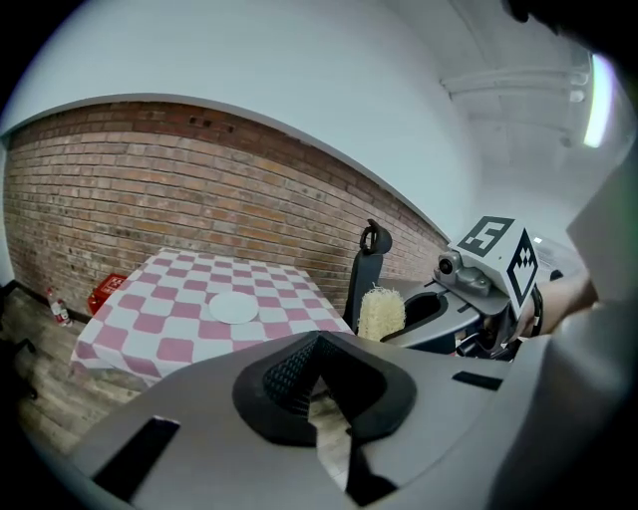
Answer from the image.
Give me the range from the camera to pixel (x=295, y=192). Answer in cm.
76.7 cm.
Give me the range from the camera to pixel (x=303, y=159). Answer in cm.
71.2 cm.
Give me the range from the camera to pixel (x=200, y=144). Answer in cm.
49.2 cm.
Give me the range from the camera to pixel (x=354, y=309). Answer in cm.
63.0 cm.
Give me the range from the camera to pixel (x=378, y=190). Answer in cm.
97.4 cm.
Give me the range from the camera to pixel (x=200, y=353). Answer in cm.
25.5 cm.
